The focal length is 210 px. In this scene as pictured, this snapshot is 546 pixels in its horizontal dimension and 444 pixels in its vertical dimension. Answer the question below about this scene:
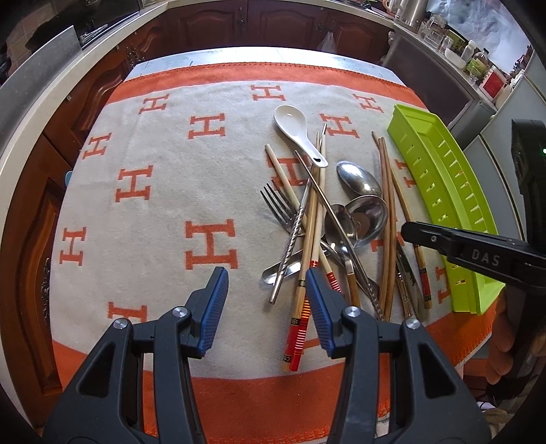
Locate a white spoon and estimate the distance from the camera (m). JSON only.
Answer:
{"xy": [297, 132], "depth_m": 0.238}

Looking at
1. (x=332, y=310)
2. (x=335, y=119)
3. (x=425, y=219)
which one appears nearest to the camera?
(x=332, y=310)

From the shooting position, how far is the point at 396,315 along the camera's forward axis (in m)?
0.160

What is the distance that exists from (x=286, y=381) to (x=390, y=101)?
1.502 ft

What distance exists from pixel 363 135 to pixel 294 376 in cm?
29.3

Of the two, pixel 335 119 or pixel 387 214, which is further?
pixel 335 119

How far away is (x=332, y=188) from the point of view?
8.37 inches

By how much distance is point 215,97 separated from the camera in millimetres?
262

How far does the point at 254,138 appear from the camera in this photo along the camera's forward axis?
0.763ft

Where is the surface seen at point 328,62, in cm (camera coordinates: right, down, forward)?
(13.4, -33.2, 35.7)

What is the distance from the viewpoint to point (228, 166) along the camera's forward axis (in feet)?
0.700

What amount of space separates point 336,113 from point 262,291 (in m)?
0.256

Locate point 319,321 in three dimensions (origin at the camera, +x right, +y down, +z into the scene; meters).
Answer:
(0.022, 0.047, 0.081)

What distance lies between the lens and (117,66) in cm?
34.2

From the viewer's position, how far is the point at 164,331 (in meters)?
0.066

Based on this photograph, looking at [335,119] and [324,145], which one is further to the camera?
[335,119]

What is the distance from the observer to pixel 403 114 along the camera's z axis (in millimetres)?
219

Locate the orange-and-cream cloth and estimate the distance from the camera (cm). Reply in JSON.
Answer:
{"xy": [154, 205], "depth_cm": 18.9}

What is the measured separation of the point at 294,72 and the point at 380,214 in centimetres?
29.4
